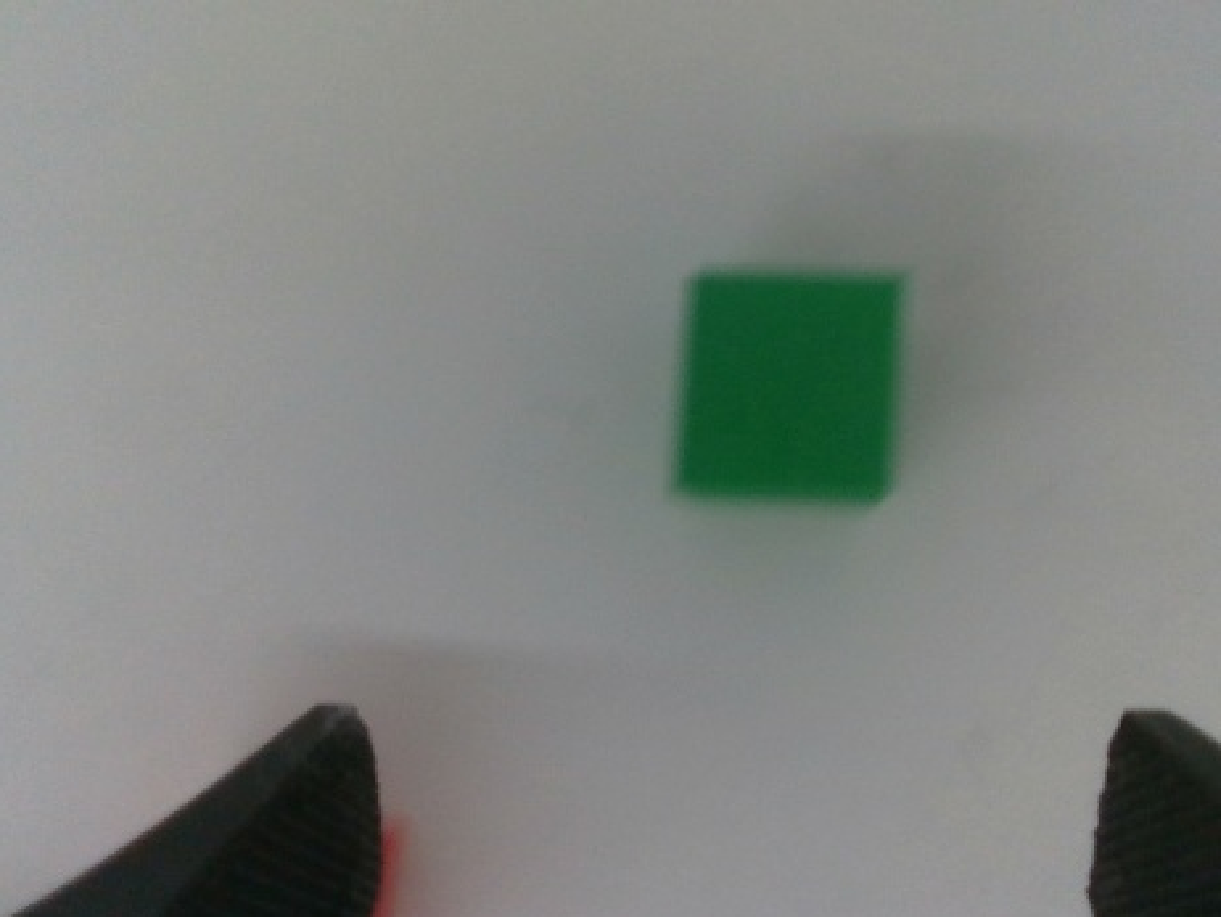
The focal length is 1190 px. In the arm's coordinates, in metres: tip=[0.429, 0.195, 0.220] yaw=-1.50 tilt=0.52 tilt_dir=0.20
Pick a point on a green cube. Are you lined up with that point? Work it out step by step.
Green cube: at (786, 437)
Spot straight below the gripper: (752, 724)
Offset right in the image: about 0.010 m
Offset up in the image: about 0.065 m
Image right, in the arm's axes = (cos(yaw), sin(yaw)) = (cos(-1.50), sin(-1.50)) = (0.071, -0.997)
Image up, in the arm's axes = (-sin(yaw), cos(yaw)) = (0.997, 0.071)
Move = offset right * image right + offset up * image up = 0.010 * (0.071, -0.997) + 0.065 * (0.997, 0.071) = (0.066, -0.005) m
Goal = tip + move = (0.429, 0.195) + (0.066, -0.005) = (0.495, 0.190) m
Distance to move = sqrt(0.066^2 + (-0.005)^2) = 0.066 m
Lined up (within 0.02 m)? 0.066 >= 0.02, so no
